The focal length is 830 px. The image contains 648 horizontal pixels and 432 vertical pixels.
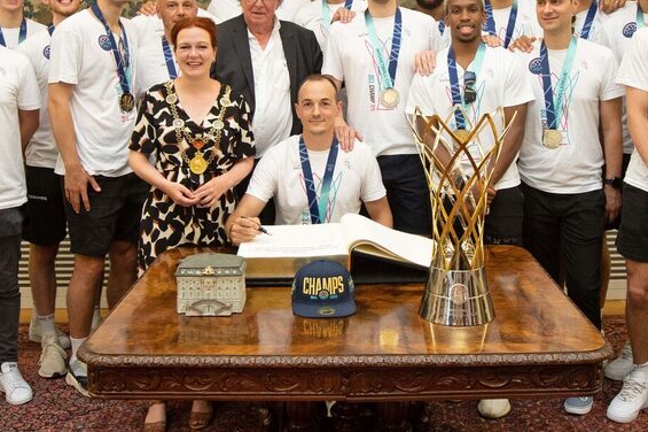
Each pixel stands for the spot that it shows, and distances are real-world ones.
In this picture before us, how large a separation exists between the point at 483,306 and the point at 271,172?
1.22 m

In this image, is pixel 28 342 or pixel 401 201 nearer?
pixel 401 201

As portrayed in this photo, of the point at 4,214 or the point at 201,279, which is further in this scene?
the point at 4,214

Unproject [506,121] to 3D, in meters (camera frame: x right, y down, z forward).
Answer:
(0.75, -0.39, 3.37)

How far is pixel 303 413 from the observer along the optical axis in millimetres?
2608

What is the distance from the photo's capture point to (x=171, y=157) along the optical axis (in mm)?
3236

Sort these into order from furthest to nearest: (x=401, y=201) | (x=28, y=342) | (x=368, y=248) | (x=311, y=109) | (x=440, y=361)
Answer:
(x=28, y=342)
(x=401, y=201)
(x=311, y=109)
(x=368, y=248)
(x=440, y=361)

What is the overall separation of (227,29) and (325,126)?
83 cm

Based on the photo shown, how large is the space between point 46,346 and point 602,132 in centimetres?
284

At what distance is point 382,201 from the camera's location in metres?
3.23

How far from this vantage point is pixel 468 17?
3.35m

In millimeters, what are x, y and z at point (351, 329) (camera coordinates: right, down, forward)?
(71, 280, 2139)

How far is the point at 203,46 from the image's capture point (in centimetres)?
313

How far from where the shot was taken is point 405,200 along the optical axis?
3623mm

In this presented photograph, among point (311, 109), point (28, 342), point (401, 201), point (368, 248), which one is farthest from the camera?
point (28, 342)

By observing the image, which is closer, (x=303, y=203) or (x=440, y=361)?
(x=440, y=361)

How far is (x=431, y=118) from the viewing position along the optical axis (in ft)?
7.32

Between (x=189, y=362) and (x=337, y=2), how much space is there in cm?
263

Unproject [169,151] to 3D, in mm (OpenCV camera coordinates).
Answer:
(-600, -257, 3235)

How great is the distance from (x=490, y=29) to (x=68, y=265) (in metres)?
3.17

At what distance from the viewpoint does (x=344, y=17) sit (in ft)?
12.0

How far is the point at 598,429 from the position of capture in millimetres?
3467

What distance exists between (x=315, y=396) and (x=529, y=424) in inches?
71.0
